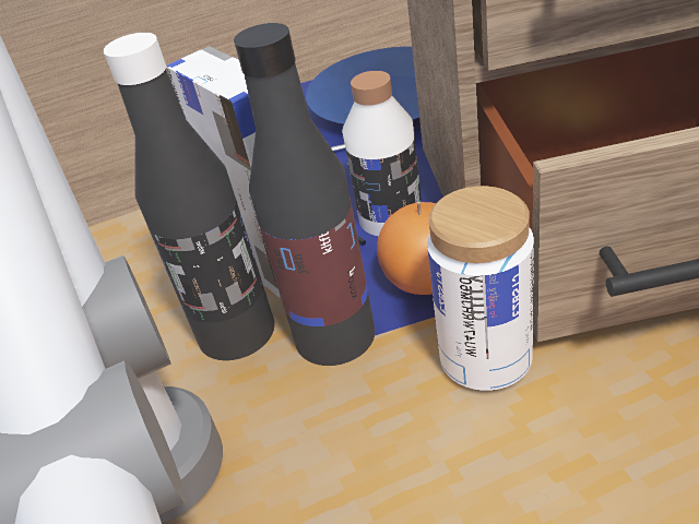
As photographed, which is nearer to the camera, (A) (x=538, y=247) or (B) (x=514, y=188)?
(A) (x=538, y=247)

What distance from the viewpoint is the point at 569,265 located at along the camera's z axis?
0.44 meters

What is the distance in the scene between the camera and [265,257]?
54.7cm

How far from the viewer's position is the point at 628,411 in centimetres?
44.5

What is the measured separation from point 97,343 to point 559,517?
26.4 cm

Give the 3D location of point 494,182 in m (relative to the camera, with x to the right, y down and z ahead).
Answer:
(0.103, -0.056, 0.517)

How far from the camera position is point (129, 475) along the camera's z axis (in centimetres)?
27.0

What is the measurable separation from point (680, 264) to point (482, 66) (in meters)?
0.17

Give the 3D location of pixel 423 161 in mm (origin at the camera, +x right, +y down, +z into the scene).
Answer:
(70, -96, 688)

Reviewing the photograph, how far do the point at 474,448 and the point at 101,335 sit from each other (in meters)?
0.23

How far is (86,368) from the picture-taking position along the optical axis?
289 mm

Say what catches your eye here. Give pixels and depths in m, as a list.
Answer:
- jar (482,286): 0.407 m
- bottle (303,206): 0.421 m

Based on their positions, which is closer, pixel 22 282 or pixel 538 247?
pixel 22 282

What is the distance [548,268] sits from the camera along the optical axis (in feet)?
1.44

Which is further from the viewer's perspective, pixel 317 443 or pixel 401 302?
pixel 401 302

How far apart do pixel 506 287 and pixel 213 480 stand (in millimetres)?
213

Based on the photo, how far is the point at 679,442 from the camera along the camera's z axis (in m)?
0.42

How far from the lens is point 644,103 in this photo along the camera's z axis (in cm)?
58.1
